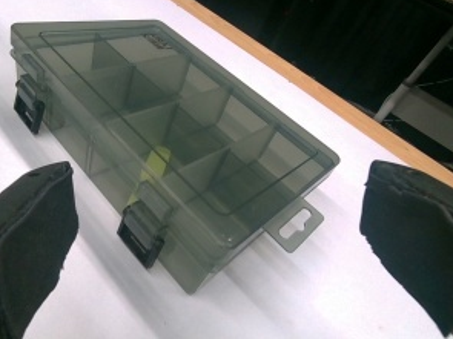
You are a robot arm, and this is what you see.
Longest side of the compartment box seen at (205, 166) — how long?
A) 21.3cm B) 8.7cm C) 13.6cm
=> A)
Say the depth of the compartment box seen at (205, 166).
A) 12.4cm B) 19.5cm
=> B)
